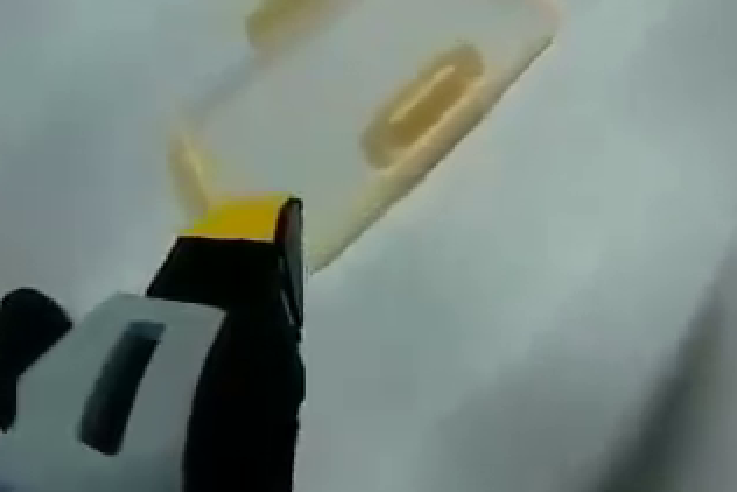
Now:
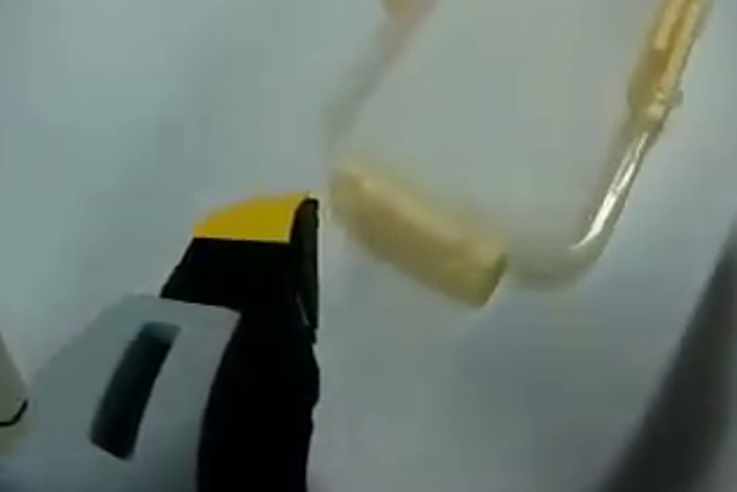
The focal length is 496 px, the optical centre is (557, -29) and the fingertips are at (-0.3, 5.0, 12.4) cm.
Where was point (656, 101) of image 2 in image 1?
[406, 160]
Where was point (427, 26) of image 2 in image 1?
[283, 64]
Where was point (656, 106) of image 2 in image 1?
[406, 164]
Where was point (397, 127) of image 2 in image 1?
[231, 135]
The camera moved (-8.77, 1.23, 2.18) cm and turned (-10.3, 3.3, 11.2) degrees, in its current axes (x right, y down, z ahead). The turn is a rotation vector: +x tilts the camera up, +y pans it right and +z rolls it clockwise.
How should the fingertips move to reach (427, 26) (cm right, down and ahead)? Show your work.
In image 1: (283, 64)
Lens distortion: too large to triangulate
Depth: about 19.1 cm
Right of the camera = (x - centre x) * depth / focal length = (427 - 557) * 19.1 / 496 = -5.0 cm
Down from the camera = (y - centre y) * depth / focal length = (26 - (-29)) * 19.1 / 496 = 2.1 cm
From the fingertips = (right, down, depth) - fingertips = (-5.0, 2.1, 19.1) - (-0.3, 5.0, 12.4) = (-4.7, -2.9, 6.7) cm
Is that point where the fingertips would close? no
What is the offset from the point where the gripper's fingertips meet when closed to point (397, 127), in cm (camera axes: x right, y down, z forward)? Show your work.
In image 1: (231, 135)
Lens distortion: too large to triangulate
Depth: about 16.5 cm
Right of the camera: about -5.7 cm
Down from the camera: about 5.6 cm
From the fingertips = (right, down, depth) - fingertips = (-5.7, 5.6, 16.5) - (-0.3, 5.0, 12.4) = (-5.4, 0.6, 4.1) cm
Is that point where the fingertips would close? no
